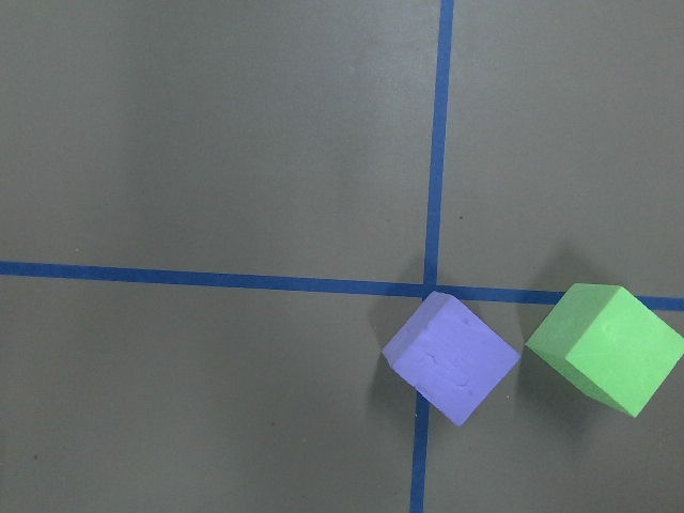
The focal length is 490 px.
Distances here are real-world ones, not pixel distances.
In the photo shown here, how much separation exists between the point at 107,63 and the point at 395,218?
24.3 centimetres

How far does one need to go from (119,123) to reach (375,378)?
0.880ft

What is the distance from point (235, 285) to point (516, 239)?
0.701 ft

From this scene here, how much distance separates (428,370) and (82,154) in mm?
291

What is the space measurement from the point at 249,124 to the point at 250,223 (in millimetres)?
74

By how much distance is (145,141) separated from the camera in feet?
1.197

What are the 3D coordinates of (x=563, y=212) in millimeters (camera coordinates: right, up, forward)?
(168, 32, 374)

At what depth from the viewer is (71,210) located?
14.26 inches

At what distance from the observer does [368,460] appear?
36.6 cm

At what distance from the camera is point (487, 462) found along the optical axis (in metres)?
0.368

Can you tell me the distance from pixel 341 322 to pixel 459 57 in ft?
0.720

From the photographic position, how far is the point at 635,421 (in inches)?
14.68

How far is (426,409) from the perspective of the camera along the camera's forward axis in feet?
1.206

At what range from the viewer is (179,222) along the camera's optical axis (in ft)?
1.196

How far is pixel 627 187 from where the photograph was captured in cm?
37.6

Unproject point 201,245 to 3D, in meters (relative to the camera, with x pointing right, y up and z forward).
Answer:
(-0.104, 0.007, 0.365)

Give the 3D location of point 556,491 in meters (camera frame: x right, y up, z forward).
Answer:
(0.161, -0.178, 0.370)

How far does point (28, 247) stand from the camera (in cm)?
36.1
